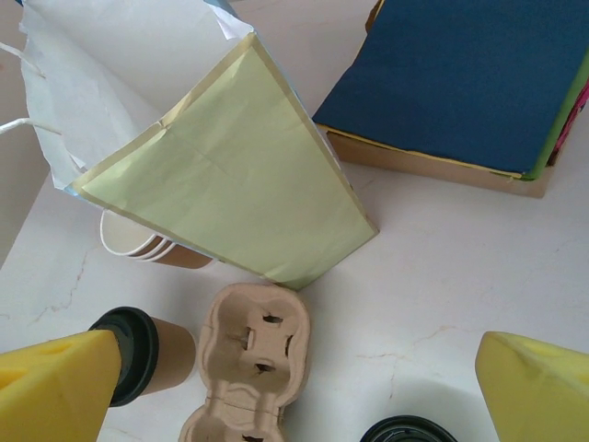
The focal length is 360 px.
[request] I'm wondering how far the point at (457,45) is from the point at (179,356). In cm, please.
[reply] 41 cm
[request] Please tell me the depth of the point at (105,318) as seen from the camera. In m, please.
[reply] 0.35 m
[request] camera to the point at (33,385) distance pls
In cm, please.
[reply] 7 cm
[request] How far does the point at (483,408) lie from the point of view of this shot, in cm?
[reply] 29 cm
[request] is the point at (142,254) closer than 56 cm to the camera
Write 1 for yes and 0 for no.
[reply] 1
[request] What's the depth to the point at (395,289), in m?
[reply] 0.35 m
